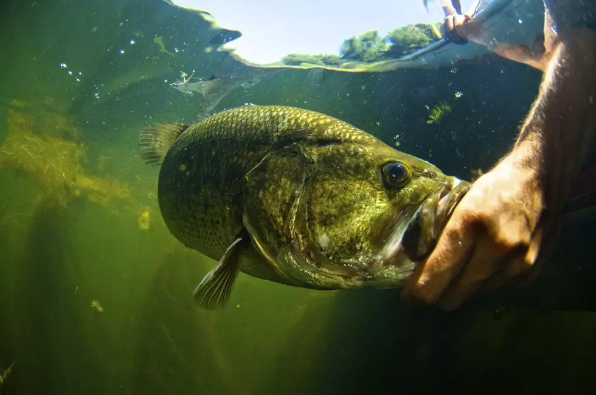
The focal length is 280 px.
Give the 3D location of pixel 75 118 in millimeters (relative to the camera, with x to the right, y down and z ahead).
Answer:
(-9404, -3349, 11625)

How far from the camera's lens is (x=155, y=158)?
2902mm

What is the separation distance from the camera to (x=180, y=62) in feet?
28.0

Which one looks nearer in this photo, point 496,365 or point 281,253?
point 281,253

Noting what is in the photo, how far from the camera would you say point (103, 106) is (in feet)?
36.0

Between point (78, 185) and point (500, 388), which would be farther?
point (78, 185)

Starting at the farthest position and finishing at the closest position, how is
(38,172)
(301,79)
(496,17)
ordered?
(38,172), (301,79), (496,17)

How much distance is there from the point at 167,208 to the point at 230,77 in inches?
307

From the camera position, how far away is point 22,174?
11234 millimetres

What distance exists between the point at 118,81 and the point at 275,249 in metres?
10.9

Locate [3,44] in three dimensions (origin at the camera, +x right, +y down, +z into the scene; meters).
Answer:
(-10.18, -5.30, 9.52)

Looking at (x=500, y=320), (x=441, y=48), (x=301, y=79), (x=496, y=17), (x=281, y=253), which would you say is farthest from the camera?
(x=301, y=79)

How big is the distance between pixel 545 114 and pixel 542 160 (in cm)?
60

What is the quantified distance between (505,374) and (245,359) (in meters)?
4.33

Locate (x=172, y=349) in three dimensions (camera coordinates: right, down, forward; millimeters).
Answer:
(-2779, 3358, 6098)

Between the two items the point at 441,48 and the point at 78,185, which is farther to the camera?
the point at 78,185

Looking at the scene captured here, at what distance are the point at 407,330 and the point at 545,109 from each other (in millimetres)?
3342

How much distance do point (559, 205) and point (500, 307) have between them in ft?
5.91

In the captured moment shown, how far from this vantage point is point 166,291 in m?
7.05

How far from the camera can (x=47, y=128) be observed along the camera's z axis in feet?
37.8

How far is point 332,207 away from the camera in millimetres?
1337

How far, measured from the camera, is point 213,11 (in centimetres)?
657

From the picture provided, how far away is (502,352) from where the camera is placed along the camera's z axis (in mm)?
3145
